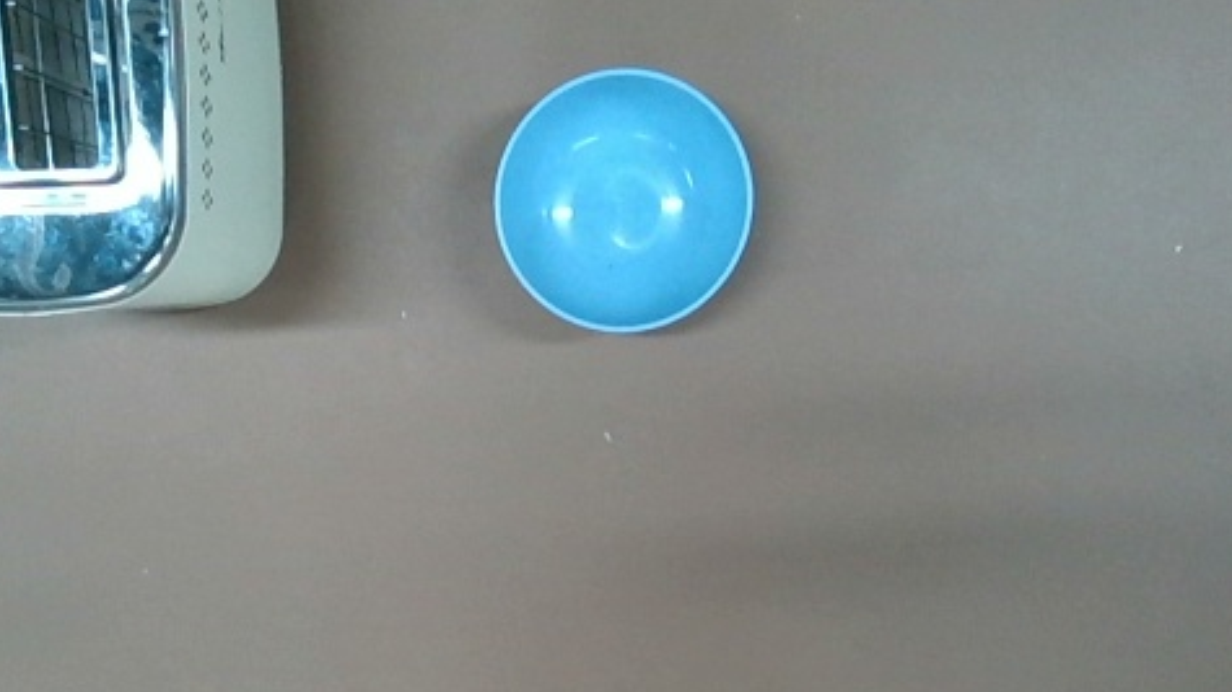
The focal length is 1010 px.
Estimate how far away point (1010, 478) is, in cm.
59.7
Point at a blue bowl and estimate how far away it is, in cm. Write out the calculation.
Pixel: (621, 200)
Edges: (625, 71), (625, 330)
Apparent span = 330 - 71 = 259 px
True span: about 13.6 cm
Distance = focal length * true span / apparent span = 1010 * 13.6 / 259 = 53.0 cm
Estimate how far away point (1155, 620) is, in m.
0.608
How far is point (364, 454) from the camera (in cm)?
60.8
